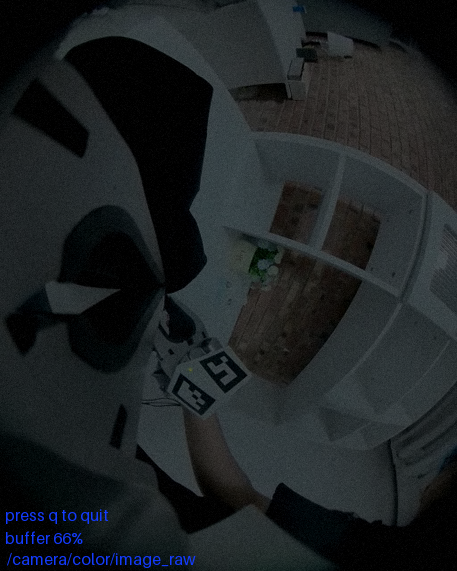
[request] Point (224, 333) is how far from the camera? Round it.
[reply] 27 inches
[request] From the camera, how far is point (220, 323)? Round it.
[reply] 26 inches
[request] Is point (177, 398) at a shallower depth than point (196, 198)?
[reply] yes
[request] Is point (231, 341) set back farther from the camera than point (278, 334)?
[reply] yes
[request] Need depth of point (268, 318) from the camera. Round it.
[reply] 27 inches
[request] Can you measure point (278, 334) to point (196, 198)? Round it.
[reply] 27 inches
